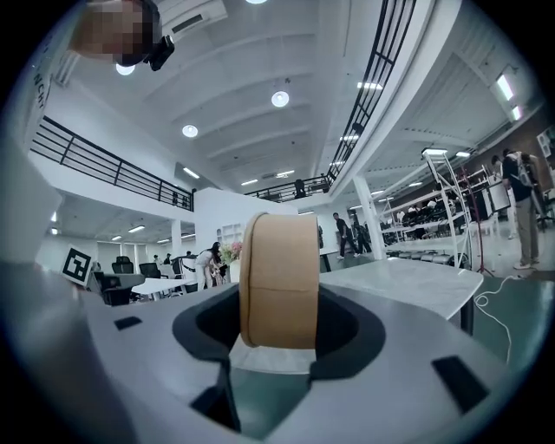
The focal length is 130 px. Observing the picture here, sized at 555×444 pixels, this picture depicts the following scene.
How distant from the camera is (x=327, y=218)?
238.86 inches

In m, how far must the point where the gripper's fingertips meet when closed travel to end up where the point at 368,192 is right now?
3.810

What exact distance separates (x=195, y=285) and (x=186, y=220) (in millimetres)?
2279

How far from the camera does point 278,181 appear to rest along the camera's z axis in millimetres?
9010

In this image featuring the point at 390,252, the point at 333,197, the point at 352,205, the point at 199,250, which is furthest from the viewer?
the point at 352,205

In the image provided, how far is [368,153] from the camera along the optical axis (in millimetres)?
2350

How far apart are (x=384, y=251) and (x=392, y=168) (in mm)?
2875

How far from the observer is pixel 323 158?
6.732 meters

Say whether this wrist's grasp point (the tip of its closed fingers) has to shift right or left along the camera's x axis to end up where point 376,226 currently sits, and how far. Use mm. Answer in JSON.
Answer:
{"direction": "right", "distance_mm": 2462}

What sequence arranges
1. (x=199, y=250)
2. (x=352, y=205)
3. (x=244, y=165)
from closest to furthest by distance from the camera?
(x=199, y=250) → (x=352, y=205) → (x=244, y=165)

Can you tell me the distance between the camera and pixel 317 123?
4.785 metres

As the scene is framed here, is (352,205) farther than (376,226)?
Yes

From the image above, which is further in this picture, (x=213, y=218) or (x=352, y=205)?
(x=352, y=205)

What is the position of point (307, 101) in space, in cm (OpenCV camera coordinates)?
(122.5, -474.3, 412.6)

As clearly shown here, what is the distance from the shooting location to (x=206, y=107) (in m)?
3.536

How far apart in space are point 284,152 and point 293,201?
3.169 metres

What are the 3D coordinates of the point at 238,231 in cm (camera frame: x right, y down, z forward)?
(-123.9, 40.1, 414.5)

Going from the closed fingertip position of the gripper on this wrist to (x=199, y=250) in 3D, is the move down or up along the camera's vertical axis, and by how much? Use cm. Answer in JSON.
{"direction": "down", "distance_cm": 102.9}

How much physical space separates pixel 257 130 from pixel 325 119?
2933mm

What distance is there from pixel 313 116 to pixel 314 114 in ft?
0.393

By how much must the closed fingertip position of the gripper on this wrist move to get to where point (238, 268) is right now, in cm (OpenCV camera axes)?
(-19.4, 20.4, 54.4)

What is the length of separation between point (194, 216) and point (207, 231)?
90.6 centimetres

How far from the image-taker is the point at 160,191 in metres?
3.299

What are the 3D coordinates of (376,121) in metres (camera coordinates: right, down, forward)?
(1.787, -1.754, 1.664)

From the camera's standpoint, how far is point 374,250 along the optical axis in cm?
280.6

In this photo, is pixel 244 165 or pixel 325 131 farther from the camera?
pixel 244 165

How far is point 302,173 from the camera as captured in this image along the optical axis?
8.667m
